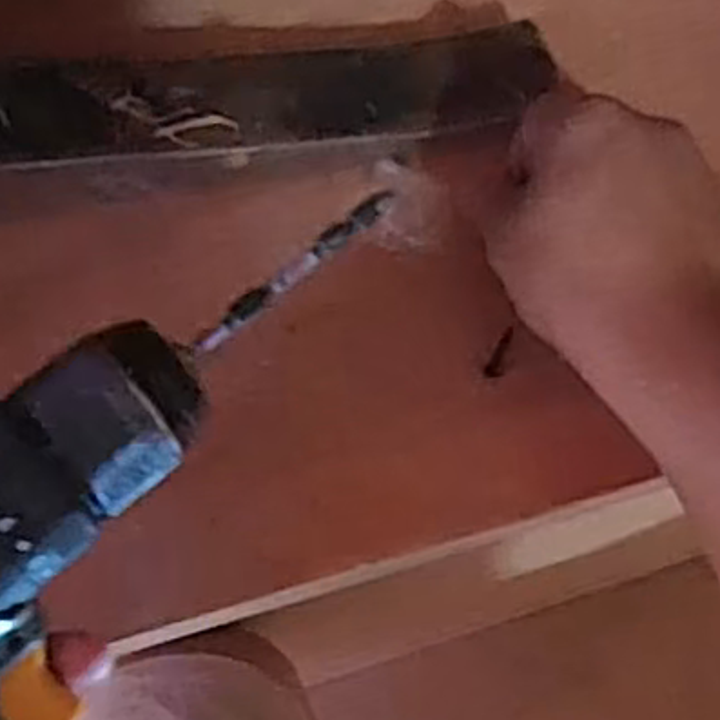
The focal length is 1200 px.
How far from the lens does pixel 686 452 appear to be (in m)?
0.376

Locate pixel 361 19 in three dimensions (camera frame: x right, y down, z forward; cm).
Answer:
(0.0, -15.5, 55.2)

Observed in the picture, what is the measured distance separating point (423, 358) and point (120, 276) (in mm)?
126

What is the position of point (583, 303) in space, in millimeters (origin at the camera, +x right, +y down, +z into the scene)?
(72, -18, 398)

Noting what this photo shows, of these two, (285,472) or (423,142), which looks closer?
(285,472)

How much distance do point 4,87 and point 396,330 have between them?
0.186 meters

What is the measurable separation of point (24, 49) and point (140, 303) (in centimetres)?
12.6

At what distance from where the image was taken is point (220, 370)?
1.487 ft

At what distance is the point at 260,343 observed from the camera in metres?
0.457

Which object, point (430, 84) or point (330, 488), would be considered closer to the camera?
point (330, 488)

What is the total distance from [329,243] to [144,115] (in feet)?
0.560

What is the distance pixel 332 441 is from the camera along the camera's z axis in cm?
45.6

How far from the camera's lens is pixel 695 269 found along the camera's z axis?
1.287ft

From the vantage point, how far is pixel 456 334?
0.463 meters

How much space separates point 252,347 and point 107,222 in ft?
0.268

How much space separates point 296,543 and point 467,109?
0.192 meters

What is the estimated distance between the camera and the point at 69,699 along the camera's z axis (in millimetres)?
318

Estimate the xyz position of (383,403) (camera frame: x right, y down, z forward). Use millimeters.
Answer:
(9, 17, 460)

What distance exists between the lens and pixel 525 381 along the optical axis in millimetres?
459

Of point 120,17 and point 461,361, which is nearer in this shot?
point 461,361

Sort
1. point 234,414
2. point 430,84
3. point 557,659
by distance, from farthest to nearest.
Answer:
point 557,659, point 430,84, point 234,414

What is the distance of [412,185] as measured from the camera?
1.603 feet

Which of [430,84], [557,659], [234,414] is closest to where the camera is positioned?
[234,414]
